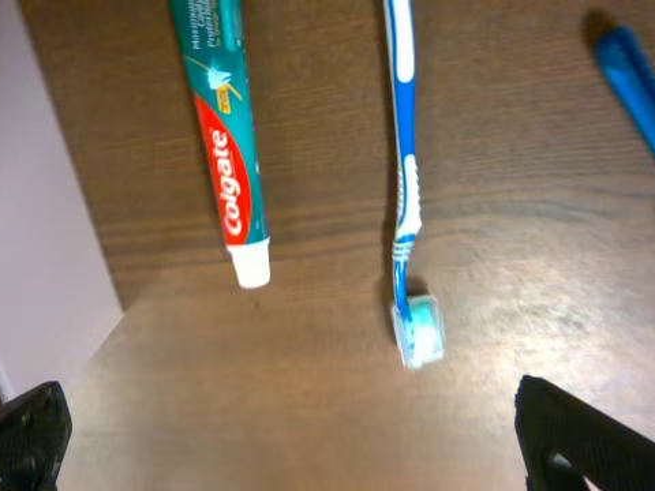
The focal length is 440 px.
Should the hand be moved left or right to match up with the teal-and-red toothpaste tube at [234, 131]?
left
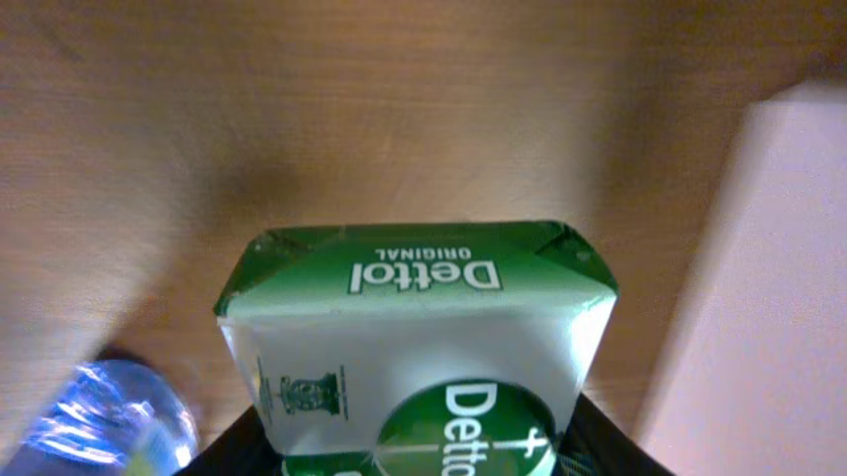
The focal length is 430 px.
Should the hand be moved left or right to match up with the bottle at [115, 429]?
left
